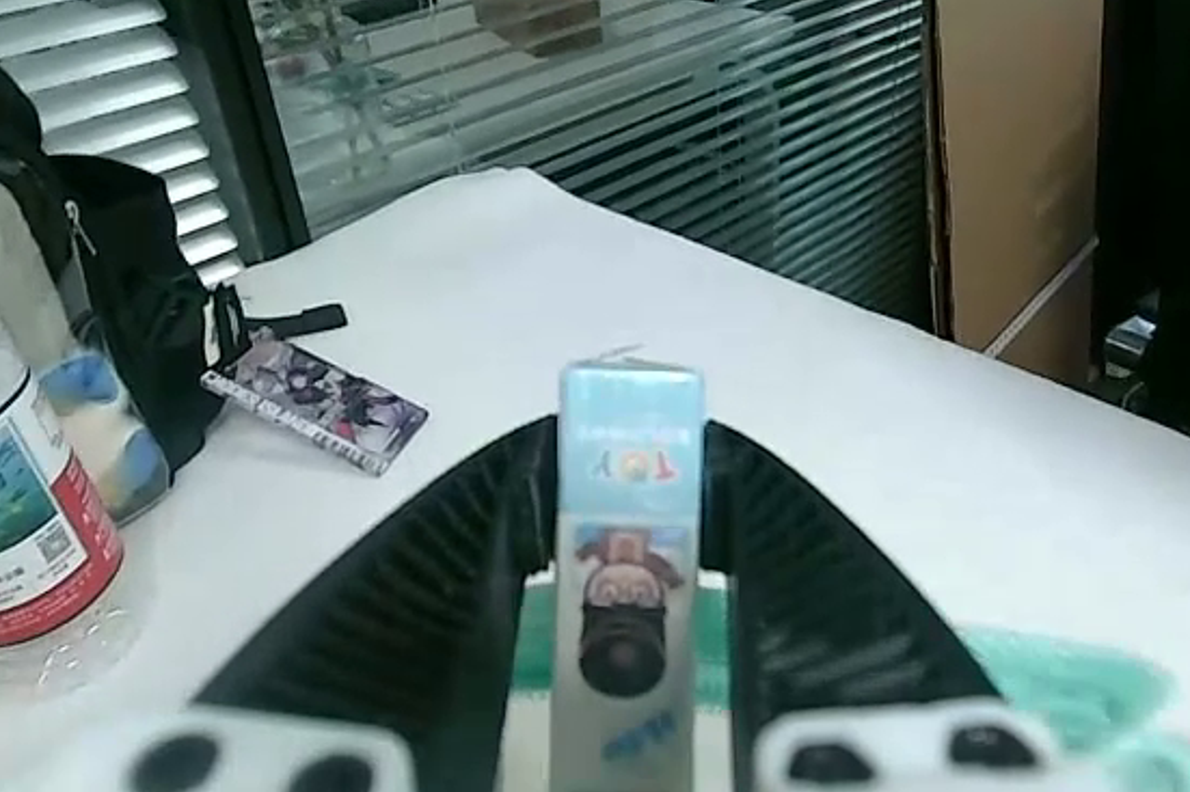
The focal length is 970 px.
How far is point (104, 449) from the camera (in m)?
0.400
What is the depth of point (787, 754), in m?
0.078
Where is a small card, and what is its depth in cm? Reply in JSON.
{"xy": [316, 400], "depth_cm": 45.3}
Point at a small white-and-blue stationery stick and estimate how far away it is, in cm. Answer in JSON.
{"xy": [629, 583], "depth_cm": 12.8}
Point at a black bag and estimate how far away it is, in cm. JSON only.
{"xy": [106, 298], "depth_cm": 41.0}
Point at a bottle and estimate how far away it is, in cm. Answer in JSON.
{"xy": [7, 501], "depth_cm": 32.2}
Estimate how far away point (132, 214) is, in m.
0.425
